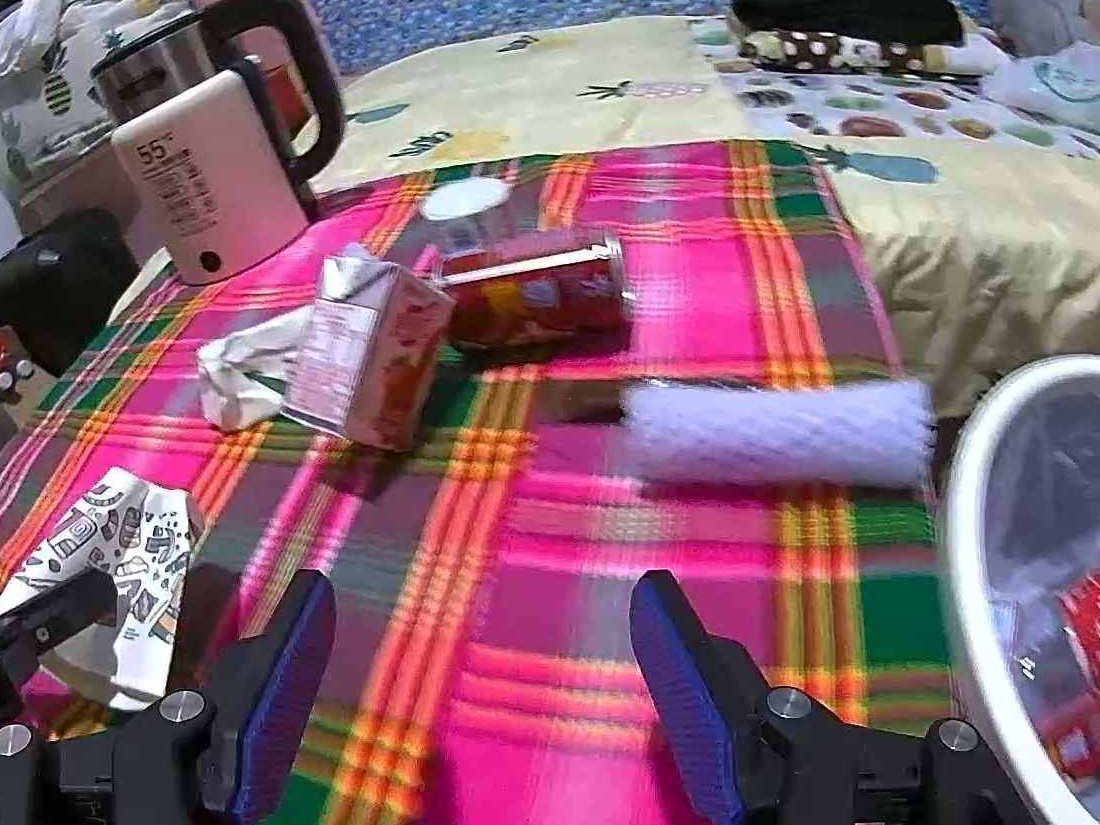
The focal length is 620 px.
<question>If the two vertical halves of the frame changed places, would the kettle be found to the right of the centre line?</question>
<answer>yes</answer>
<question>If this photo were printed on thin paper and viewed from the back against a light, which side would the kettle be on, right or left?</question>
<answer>right</answer>
